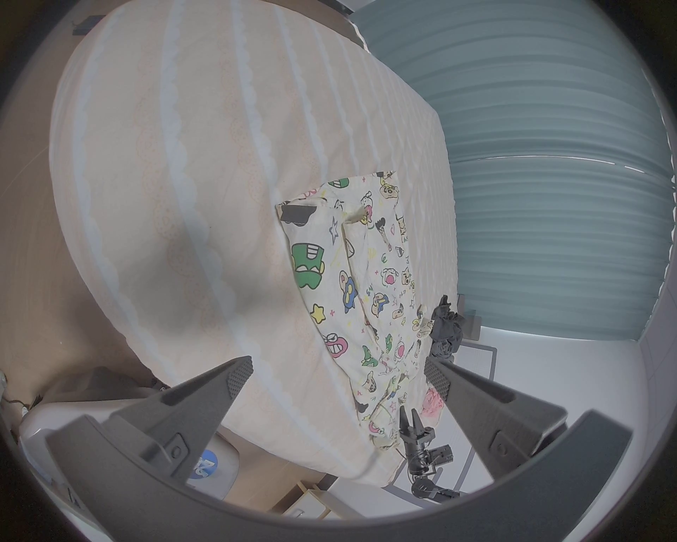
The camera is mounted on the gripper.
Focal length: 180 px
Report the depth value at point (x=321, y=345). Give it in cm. about 22.0 centimetres
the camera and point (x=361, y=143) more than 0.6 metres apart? no
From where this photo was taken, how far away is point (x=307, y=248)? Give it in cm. about 16.9 centimetres
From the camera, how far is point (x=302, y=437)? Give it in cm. about 20.3 centimetres
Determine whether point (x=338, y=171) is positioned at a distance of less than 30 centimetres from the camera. yes
